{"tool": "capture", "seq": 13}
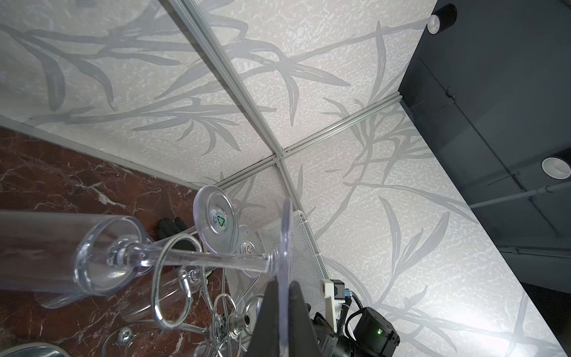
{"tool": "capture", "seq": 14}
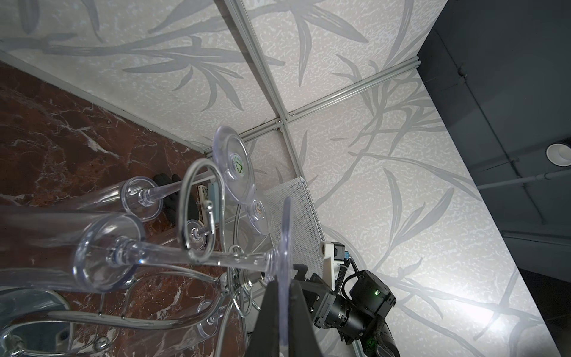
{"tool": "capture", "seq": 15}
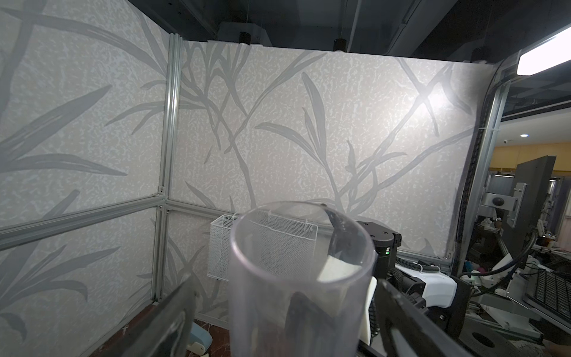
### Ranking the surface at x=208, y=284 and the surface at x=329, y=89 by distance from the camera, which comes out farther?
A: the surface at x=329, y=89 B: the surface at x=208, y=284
B

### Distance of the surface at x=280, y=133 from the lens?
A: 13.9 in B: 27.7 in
B

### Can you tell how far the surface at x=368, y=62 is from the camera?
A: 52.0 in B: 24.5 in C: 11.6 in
B

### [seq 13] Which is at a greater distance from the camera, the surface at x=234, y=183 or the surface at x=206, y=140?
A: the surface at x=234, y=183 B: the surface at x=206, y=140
A

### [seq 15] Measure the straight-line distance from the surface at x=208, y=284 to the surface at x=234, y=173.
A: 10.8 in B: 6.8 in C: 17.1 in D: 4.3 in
C

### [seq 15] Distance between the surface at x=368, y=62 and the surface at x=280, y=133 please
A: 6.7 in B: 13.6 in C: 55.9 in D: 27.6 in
B

